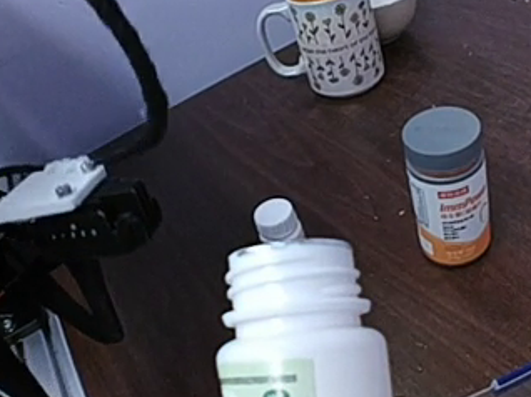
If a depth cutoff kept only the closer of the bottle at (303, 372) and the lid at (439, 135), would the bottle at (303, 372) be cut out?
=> no
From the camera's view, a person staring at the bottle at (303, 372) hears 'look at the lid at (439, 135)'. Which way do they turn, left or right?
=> right
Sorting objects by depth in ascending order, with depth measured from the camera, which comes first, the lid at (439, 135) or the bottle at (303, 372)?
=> the bottle
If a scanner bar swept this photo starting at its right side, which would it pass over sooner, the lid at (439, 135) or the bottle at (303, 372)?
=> the lid
